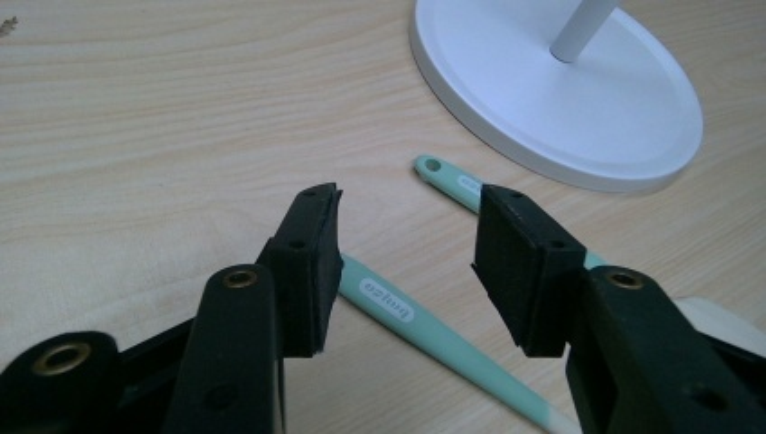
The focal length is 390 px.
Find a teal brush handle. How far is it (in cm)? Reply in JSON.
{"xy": [367, 292], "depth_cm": 15.3}
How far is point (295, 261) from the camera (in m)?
0.077
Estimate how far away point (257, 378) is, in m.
0.052
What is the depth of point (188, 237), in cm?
15.4
